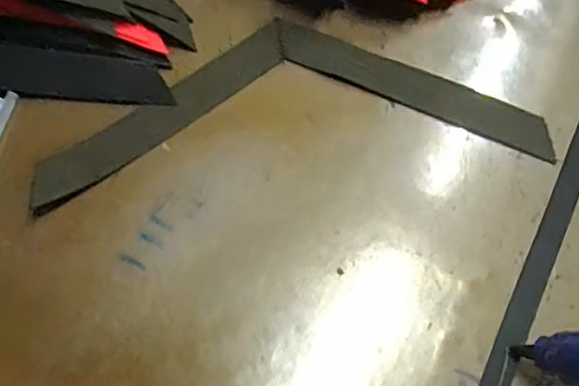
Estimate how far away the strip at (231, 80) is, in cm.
39.8
